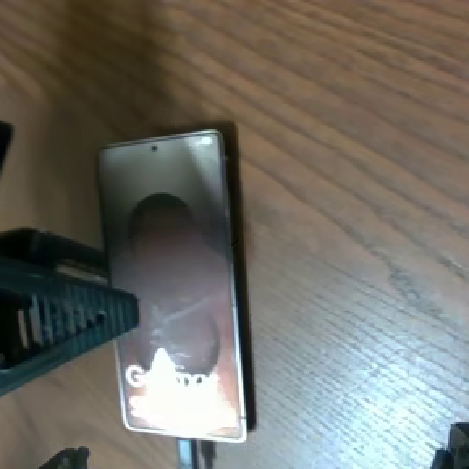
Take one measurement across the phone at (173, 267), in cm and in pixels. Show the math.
True size ~ 16.2 cm
Opposite edges: (161, 138), (191, 438)
Size in pixels = sqrt((191 - 161)**2 + (438 - 138)**2) = 301 px
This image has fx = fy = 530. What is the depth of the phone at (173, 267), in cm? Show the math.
Depth = focal length * true size / size in pixels = 530 * 16.2 / 301 = 28.5 cm
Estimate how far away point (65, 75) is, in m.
0.325
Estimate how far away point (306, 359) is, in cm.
25.6
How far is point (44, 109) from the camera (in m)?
0.342
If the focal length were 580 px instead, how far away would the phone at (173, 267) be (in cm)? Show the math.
Depth = focal length * true size / size in pixels = 580 * 16.2 / 301 = 31.2 cm
